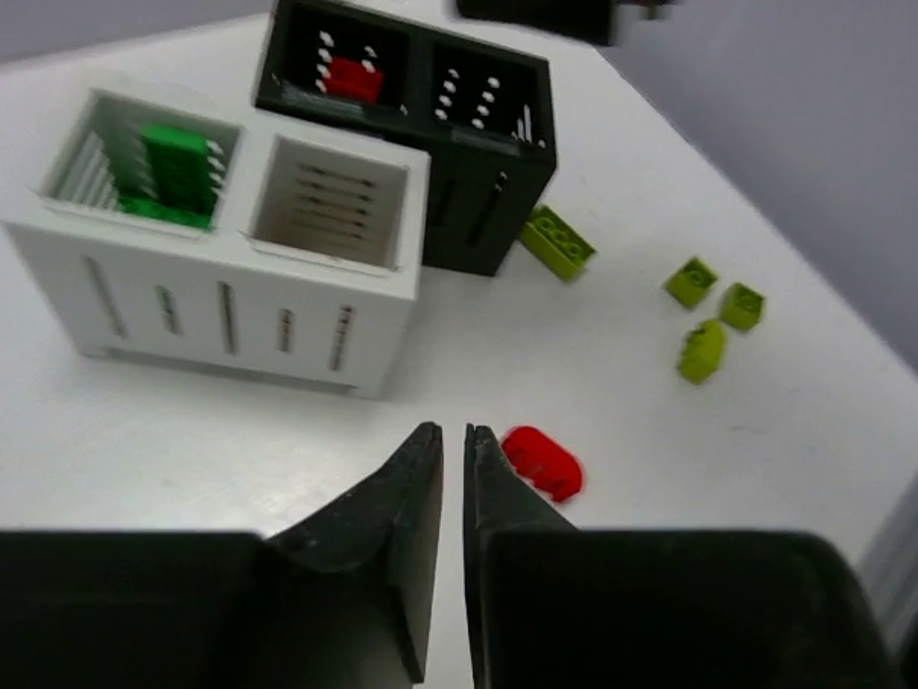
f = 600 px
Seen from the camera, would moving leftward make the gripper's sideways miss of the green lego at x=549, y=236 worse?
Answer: yes
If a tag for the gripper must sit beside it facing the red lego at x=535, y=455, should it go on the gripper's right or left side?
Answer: right
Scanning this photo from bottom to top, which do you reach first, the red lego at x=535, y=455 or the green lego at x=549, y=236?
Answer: the red lego
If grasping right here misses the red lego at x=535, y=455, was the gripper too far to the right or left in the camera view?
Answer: left
